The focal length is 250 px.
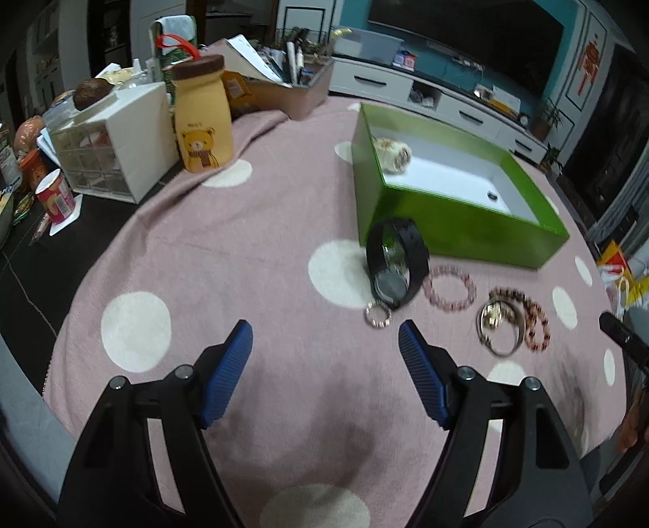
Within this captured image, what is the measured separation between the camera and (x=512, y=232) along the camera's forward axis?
202mm

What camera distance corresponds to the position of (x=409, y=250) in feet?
0.53

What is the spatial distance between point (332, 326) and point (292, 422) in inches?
3.02

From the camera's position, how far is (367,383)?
159mm

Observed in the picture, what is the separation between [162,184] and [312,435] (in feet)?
1.01

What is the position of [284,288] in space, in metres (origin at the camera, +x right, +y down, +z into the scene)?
(-0.032, 0.025, 0.196)

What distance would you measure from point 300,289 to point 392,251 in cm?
9.1

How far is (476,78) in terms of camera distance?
139.5cm

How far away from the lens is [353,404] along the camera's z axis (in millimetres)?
149

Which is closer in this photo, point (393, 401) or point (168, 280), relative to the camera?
point (393, 401)

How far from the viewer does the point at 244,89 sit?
30.8 centimetres

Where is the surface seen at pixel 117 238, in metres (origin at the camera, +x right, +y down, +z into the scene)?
(-0.187, -0.017, 0.167)

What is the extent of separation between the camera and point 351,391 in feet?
0.51

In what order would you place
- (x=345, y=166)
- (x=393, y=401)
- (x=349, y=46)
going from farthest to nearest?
(x=349, y=46)
(x=345, y=166)
(x=393, y=401)

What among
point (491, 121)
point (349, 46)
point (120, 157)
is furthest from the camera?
point (491, 121)

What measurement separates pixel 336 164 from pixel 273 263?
6.91 inches

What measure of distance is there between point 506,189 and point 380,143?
0.24m

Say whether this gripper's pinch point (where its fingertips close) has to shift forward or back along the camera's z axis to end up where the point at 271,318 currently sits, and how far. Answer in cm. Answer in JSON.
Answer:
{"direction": "forward", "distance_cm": 4.8}

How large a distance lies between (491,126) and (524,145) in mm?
413

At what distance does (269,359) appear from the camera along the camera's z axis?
160 millimetres

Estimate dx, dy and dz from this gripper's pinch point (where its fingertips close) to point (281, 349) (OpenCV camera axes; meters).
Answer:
(-0.030, 0.030, 0.036)

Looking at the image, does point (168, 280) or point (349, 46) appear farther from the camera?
point (349, 46)

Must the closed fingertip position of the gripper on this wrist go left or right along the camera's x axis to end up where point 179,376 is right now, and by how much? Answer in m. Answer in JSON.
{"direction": "left", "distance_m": 0.049}

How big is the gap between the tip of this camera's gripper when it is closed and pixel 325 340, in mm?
51

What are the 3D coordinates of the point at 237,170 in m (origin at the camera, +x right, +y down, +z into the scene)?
(-0.106, -0.105, 0.278)

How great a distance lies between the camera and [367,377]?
0.530 feet

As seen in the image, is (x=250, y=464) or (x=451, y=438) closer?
(x=451, y=438)
